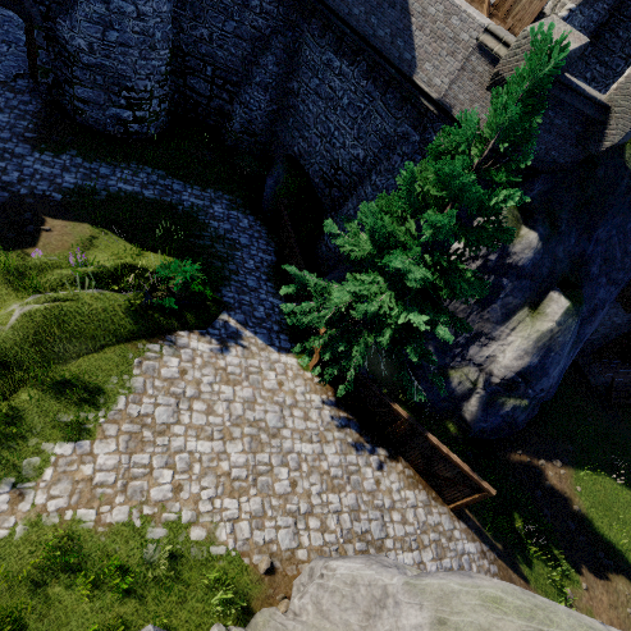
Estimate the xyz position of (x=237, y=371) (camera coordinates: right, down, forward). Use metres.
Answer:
(-2.15, 1.51, 11.69)

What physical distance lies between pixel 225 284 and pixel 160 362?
14.2ft

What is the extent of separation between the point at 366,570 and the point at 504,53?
13702mm

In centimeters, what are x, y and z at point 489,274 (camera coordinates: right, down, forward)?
(615, -149, 1410)

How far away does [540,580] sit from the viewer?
14138 millimetres

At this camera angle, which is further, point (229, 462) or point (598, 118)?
point (598, 118)

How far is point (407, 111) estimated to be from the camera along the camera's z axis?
1482 cm

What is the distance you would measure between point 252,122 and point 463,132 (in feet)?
45.5

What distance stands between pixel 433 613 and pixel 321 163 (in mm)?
17091

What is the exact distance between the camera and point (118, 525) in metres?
8.31

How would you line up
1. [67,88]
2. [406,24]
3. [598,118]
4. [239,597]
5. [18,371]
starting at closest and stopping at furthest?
[239,597] → [18,371] → [598,118] → [406,24] → [67,88]

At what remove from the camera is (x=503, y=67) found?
36.2 ft

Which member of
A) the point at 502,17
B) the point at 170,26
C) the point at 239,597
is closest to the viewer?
the point at 239,597

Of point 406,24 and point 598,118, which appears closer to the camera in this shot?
point 598,118

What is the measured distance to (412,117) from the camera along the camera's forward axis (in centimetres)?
1474

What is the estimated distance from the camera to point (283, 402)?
11822 mm

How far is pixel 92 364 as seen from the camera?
384 inches

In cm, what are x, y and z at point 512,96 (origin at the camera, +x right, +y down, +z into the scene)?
(408, -454, 795)

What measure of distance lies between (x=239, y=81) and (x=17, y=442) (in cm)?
1793

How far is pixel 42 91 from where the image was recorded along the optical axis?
56.7ft

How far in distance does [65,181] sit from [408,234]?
13125 mm

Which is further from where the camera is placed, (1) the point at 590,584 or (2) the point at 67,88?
(2) the point at 67,88

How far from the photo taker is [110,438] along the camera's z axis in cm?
911
